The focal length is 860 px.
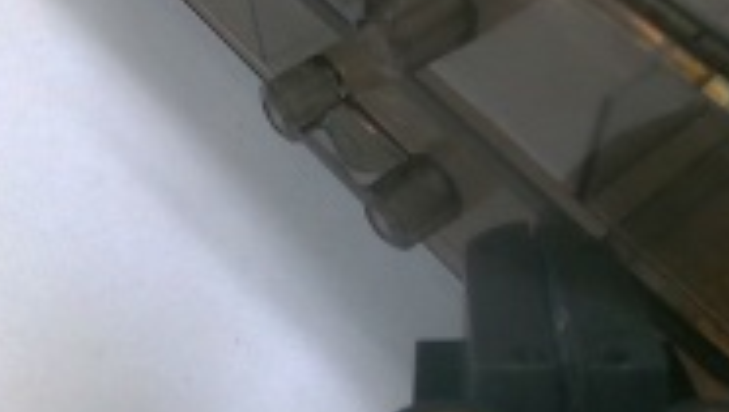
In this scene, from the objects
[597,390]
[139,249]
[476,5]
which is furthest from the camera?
[139,249]

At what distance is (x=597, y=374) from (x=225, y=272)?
0.08m

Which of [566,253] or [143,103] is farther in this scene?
[143,103]

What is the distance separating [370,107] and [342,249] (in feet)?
0.11

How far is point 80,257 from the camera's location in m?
0.14

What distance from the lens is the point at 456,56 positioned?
0.10 metres

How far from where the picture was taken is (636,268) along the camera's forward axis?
0.260 feet

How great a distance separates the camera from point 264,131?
0.502 feet

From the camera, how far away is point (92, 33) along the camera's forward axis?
0.556ft

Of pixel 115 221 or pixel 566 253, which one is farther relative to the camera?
pixel 115 221

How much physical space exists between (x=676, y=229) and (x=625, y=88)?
1.5 cm

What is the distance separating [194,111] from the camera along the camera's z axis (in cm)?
15.6

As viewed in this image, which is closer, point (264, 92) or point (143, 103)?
point (264, 92)

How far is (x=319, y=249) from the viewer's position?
5.45 inches

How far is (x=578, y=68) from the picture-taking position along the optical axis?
82 mm

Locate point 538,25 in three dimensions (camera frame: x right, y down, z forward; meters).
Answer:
(0.017, -0.018, 0.084)

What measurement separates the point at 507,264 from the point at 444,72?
0.02m

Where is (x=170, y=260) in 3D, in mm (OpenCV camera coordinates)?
(-30, 9, 139)

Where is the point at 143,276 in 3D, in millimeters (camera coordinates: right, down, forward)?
(-34, 11, 138)

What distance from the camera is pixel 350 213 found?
0.14 m

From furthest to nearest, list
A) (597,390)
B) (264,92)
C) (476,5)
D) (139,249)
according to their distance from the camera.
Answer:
(139,249), (264,92), (476,5), (597,390)
